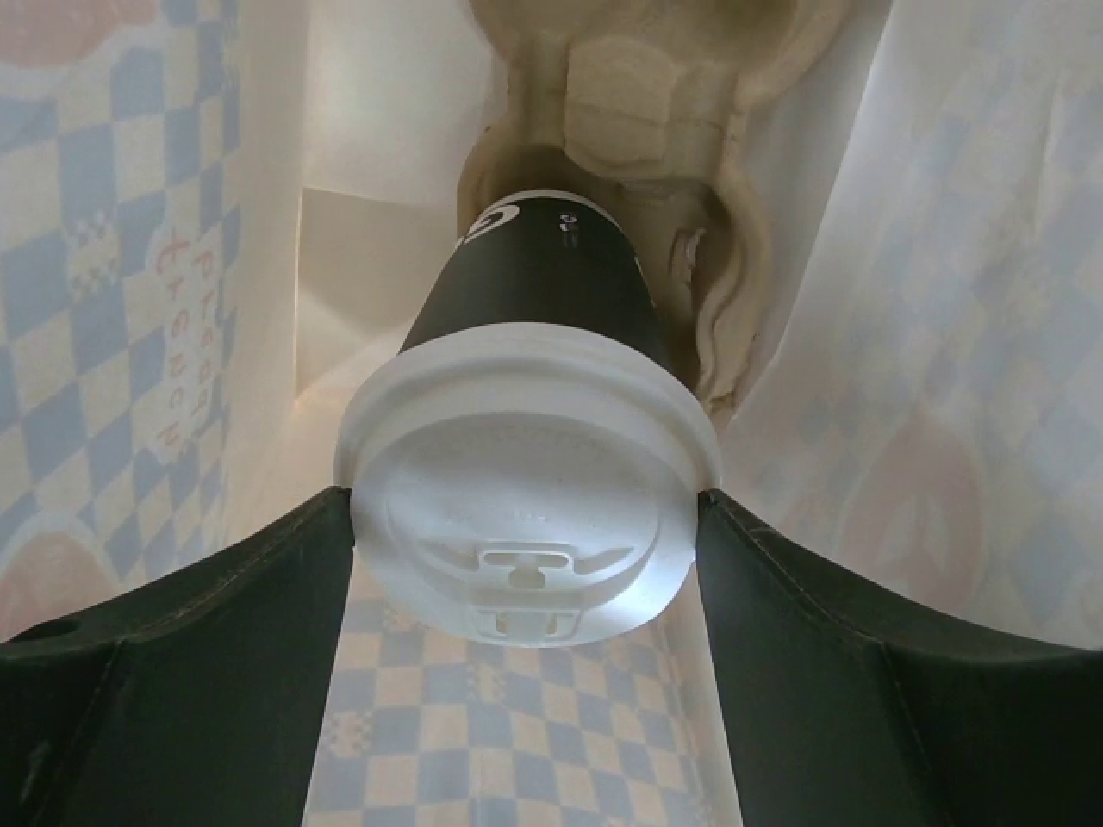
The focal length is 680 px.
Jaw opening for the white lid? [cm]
about 7.6 cm
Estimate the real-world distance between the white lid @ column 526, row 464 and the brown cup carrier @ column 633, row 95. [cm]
about 13.7 cm
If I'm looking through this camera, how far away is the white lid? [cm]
about 13.1 cm
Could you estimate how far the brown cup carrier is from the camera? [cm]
about 20.8 cm
